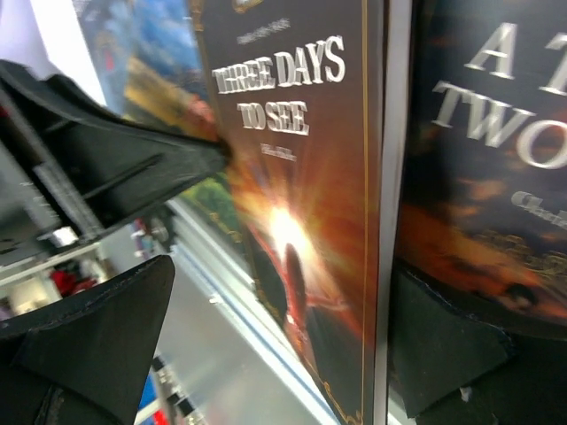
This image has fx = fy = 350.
The z-distance from the camera to the spot at pixel (x=139, y=196) is 20 centimetres.
The range offset of the spot at pixel (x=222, y=112) beyond the spot at pixel (x=378, y=43) is 11 centimetres.
Along the camera's viewing axis, the spot at pixel (x=270, y=13) is 13 centimetres out.
The camera sees the spot at pixel (x=384, y=235) at a depth of 12 centimetres.
A straight line from the spot at pixel (x=139, y=196) to the spot at pixel (x=384, y=235) would be 14 centimetres long.
Checking the spot at pixel (x=190, y=97) against the spot at pixel (x=249, y=358), the one with less depth is the spot at pixel (x=190, y=97).
Straight-line distance, the spot at pixel (x=378, y=43) to the spot at pixel (x=222, y=112): 12 centimetres.
